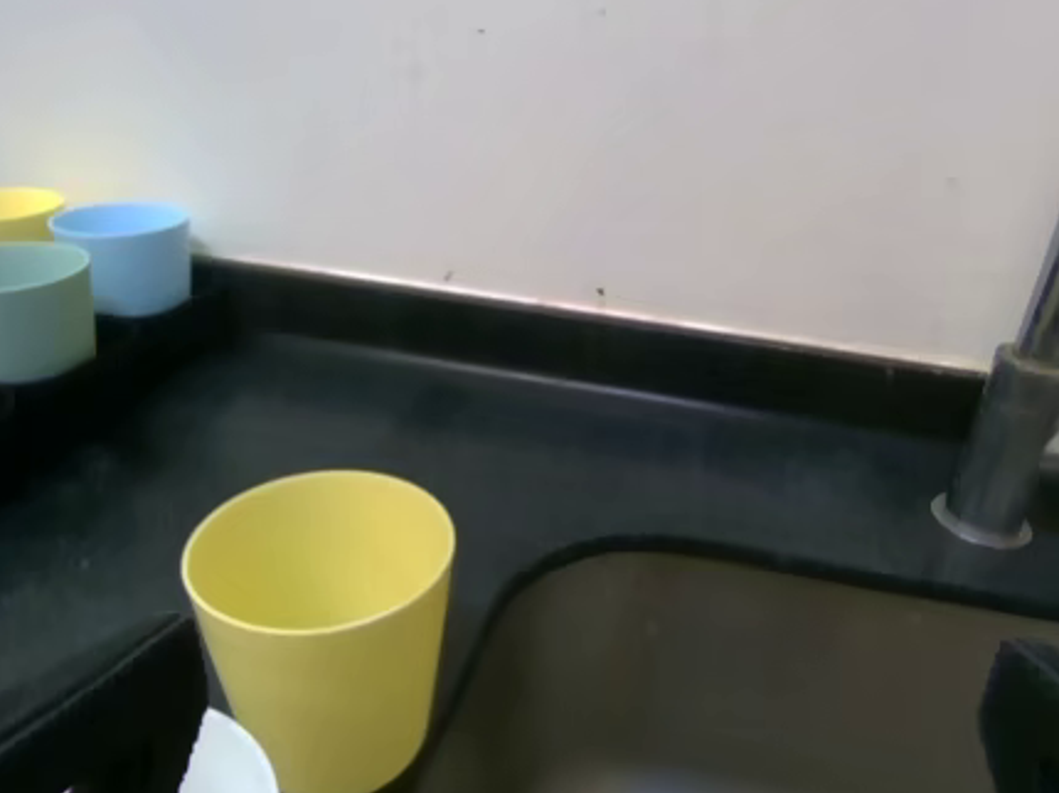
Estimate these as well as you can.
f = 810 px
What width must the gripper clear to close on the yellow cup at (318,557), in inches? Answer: About 2.6 inches.
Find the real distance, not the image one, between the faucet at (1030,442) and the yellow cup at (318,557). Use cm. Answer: About 31.6 centimetres.
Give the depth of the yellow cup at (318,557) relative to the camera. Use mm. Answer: About 272 millimetres.
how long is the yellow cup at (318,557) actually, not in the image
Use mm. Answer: About 100 millimetres.
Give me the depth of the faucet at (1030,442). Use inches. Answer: About 14.8 inches.
